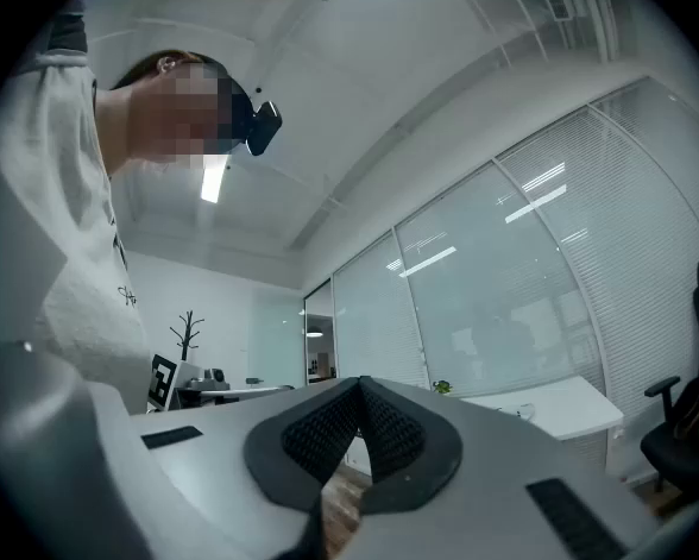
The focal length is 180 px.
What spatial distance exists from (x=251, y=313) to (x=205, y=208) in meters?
1.814

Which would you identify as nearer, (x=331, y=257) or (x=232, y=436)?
(x=232, y=436)

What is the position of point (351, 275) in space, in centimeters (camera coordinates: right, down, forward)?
(2.0, -5.7, 212.0)

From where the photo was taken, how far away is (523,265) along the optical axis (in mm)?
797

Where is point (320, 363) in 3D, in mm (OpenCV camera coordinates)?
(-447, 1241, 2524)

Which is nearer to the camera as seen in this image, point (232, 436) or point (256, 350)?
point (232, 436)

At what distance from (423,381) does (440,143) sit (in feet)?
7.078

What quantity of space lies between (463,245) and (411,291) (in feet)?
1.764

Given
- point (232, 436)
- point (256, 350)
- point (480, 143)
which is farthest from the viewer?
point (256, 350)

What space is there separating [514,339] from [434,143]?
6.220 feet

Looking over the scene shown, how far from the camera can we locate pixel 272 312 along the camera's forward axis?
8.749 ft

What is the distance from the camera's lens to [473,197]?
112.5 cm

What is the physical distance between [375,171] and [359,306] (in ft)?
5.817

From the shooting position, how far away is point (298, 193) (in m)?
2.504

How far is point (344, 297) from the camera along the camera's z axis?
213.6cm

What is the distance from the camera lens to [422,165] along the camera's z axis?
156.6 cm

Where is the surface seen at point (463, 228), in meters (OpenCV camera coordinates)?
(0.834, -0.389, 1.168)

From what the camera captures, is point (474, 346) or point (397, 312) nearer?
point (474, 346)

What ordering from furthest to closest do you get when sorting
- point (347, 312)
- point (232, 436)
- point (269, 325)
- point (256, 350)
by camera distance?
point (269, 325), point (256, 350), point (347, 312), point (232, 436)

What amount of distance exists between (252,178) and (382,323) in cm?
250.1

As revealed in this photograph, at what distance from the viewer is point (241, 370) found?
2028 millimetres

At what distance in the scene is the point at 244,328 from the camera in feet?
7.550

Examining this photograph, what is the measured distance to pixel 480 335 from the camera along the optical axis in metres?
0.929
